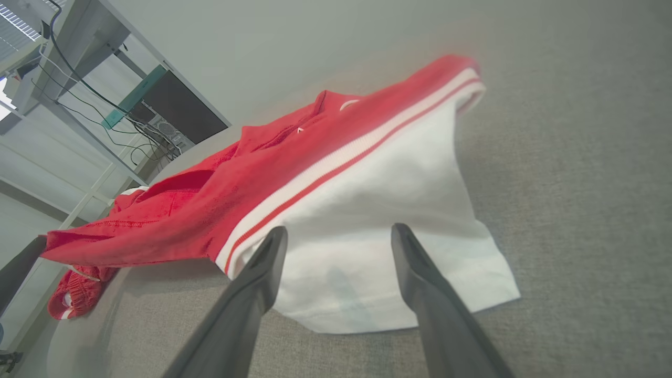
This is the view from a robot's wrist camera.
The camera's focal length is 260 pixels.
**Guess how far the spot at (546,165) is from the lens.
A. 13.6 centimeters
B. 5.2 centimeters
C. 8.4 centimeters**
A. 13.6 centimeters

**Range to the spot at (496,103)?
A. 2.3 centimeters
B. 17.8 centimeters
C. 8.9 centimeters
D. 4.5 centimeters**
B. 17.8 centimeters

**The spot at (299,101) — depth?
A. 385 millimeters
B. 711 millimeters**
A. 385 millimeters

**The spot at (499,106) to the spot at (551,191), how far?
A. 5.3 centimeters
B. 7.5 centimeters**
B. 7.5 centimeters

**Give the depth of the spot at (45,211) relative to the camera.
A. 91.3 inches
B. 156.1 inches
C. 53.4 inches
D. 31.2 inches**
C. 53.4 inches

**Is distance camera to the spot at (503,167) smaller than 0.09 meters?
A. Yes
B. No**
B. No

